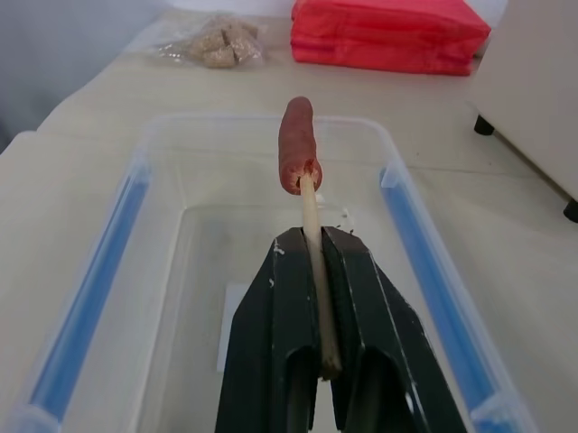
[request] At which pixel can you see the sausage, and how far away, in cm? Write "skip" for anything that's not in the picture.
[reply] (298, 144), 12.9 cm
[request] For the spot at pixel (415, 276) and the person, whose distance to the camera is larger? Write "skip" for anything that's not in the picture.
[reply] skip
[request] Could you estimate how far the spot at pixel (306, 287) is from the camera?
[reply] Approximately 6.7 cm.
